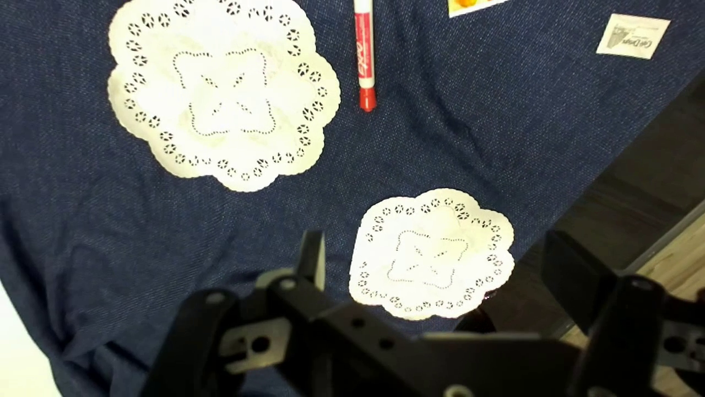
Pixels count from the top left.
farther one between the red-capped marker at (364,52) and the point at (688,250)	The point at (688,250)
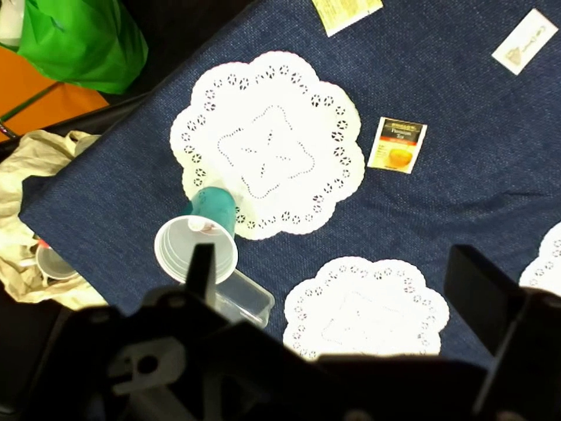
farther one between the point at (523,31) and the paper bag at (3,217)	The paper bag at (3,217)
